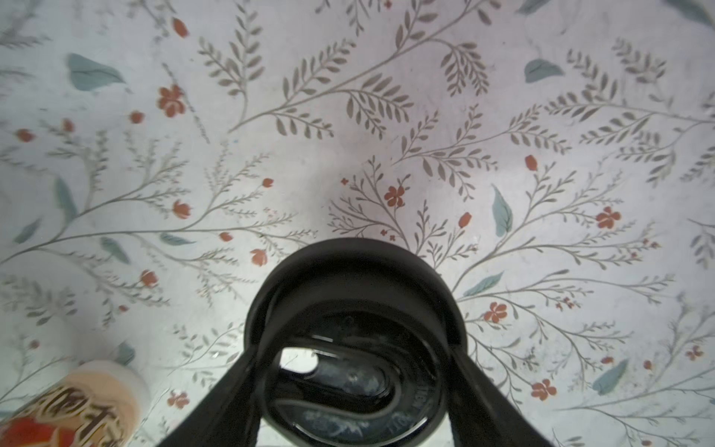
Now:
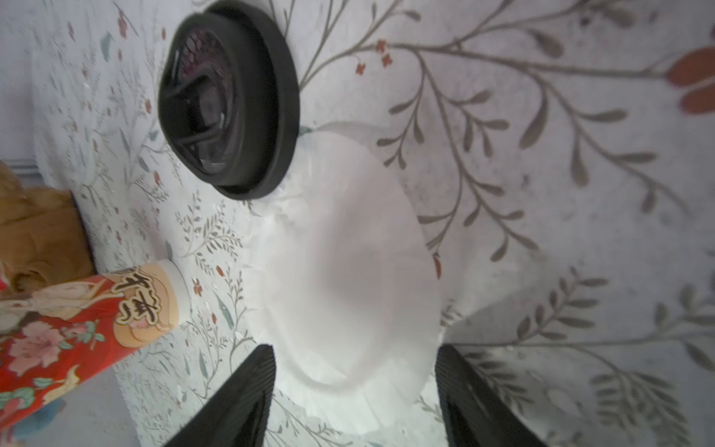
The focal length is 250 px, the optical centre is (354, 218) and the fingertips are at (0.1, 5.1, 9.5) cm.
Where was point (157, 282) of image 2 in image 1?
[122, 405]
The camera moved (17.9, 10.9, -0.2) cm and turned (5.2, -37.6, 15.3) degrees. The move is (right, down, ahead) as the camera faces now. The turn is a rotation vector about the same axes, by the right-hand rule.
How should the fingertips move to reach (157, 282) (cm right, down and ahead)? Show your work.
Match in image 1: (122, 405)
Lens distortion: small
With the camera's turn undone = (122, 405) rotated by (-5.2, 37.6, -15.3) degrees = (369, 419)
Shift in x = 369 - 157 = 212 px
Pixels from centre = 369 - 354 = 15 px
Depth = (focal length * move right - pixels from centre * move ahead) / shift = (250 * 17.9 - 15 * (-0.2)) / 212 = (4475 - (-3)) / 212 = 4478 / 212 = 21.1 cm
Right of the camera: about -16.6 cm
Down from the camera: about 5.0 cm
From the fingertips = (right, down, depth) - fingertips = (-16.6, 5.0, 21.1) - (0.1, 5.1, 9.5) = (-16.7, -0.1, 11.6) cm
Would closing now pinch that exact spot? no
